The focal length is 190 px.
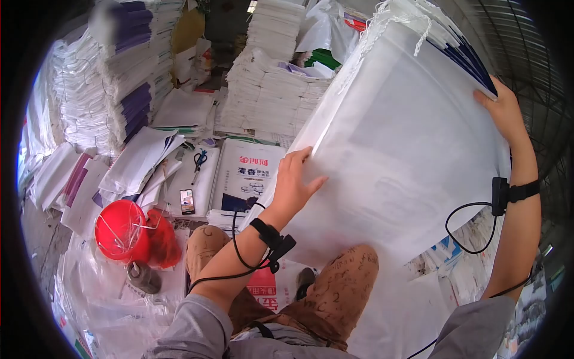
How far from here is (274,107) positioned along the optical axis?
160.3 cm

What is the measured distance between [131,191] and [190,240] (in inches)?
28.10

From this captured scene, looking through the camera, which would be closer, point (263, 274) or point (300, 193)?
point (300, 193)

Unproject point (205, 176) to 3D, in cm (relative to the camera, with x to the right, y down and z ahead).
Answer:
(-56.9, -1.8, 102.2)

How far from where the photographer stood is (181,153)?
1.056 meters

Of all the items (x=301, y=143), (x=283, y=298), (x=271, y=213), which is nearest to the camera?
(x=271, y=213)

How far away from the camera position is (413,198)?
15.64 inches

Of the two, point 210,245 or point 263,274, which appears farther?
point 263,274

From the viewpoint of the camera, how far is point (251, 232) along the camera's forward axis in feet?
1.133

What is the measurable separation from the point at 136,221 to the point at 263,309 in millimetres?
673

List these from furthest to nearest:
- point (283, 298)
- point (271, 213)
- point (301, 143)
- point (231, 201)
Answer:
point (231, 201) → point (283, 298) → point (301, 143) → point (271, 213)

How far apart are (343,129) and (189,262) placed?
18.86 inches

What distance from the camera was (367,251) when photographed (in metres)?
0.491

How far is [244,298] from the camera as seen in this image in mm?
401

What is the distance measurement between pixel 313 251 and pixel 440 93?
655 millimetres

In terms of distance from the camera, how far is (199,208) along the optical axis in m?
0.869

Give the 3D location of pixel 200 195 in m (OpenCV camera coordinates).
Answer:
(-0.551, 0.088, 0.919)

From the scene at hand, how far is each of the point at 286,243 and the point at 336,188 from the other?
0.609 ft

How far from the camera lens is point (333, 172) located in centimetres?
42.6

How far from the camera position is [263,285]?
30.29 inches

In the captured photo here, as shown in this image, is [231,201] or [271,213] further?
[231,201]

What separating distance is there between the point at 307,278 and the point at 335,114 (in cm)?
80.3

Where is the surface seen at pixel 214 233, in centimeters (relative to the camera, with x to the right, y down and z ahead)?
(-20.9, 13.2, 40.5)
